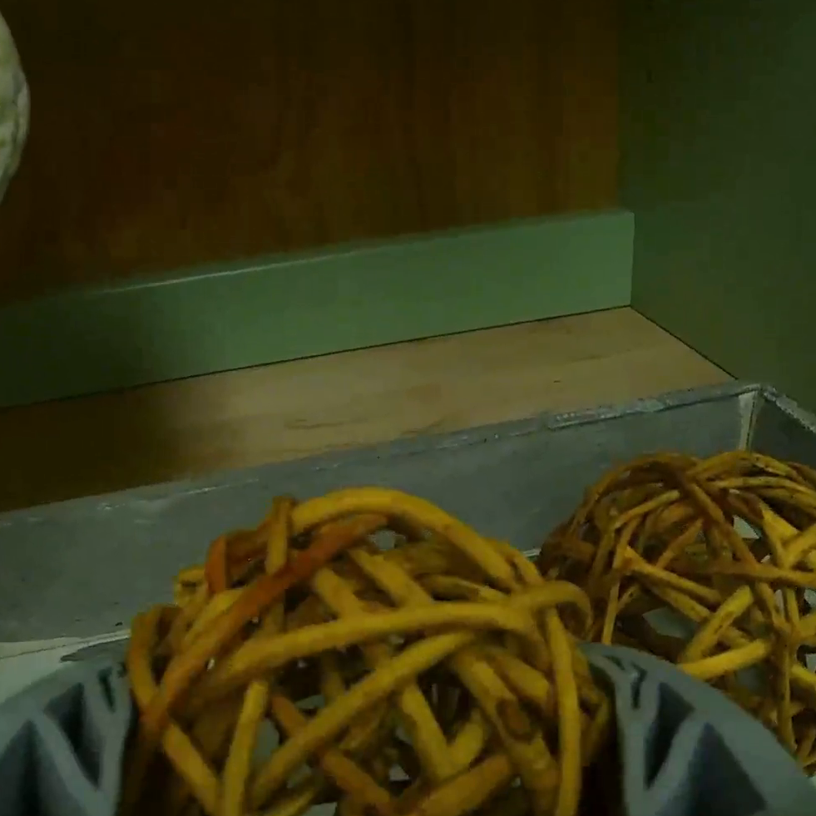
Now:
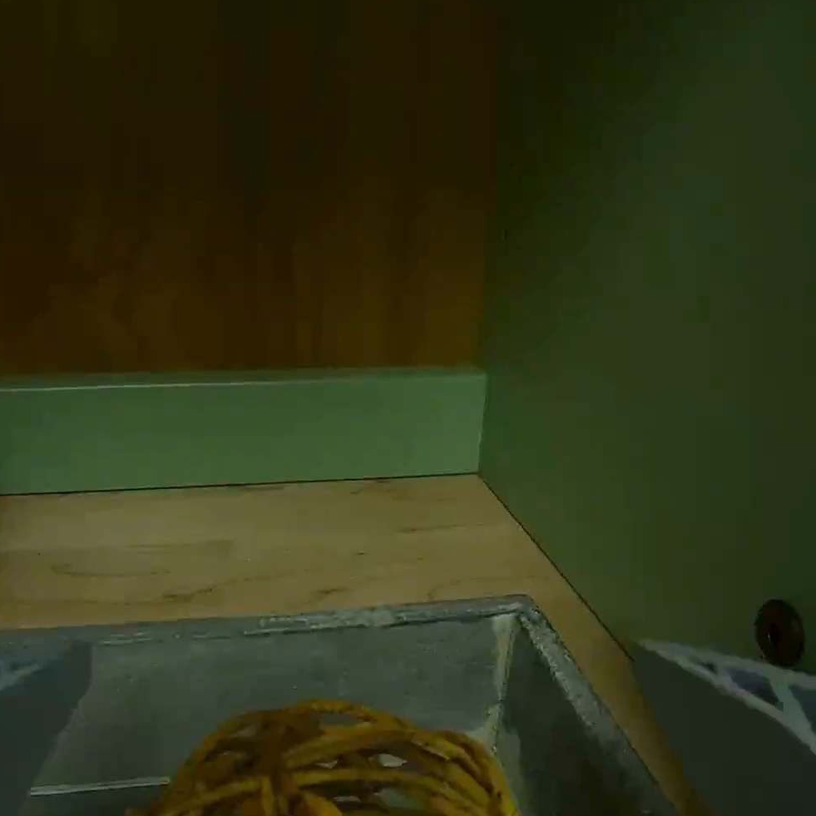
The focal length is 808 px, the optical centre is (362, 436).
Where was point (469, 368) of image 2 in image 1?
[615, 209]
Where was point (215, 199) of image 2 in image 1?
[375, 74]
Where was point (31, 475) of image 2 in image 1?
[235, 352]
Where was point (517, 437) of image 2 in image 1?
[675, 264]
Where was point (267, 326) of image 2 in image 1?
[429, 189]
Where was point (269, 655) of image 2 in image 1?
[569, 443]
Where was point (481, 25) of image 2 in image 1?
out of view
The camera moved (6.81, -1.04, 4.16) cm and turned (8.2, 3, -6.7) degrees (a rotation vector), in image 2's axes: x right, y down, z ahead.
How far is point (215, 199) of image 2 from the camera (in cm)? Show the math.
In image 1: (375, 74)
Lens distortion: small
Without the rotation = (375, 74) rotated by (-8.2, -3, 6.7) degrees = (367, 207)
Parallax in x = 367 - 215 = 152 px
Pixels from centre = 367 - 362 = 5 px
Depth = (focal length × move right - pixels from centre × move ahead) / parallax = (808 × 6.81 - 5 × 4.16) / 152 = (5502.48 - 20.8) / 152 = 5481.68 / 152 = 36.1 cm
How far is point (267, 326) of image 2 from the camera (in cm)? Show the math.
In image 1: (429, 189)
Lens distortion: small
Without the rotation = (429, 189) rotated by (-8.2, -3, 6.7) degrees = (406, 318)
Parallax in x = 406 - 267 = 139 px
Pixels from centre = 406 - 362 = 44 px
Depth = (focal length × move right - pixels from centre × move ahead) / parallax = (808 × 6.81 - 44 × 4.16) / 139 = (5502.48 - 183.04) / 139 = 5319.44 / 139 = 38.3 cm
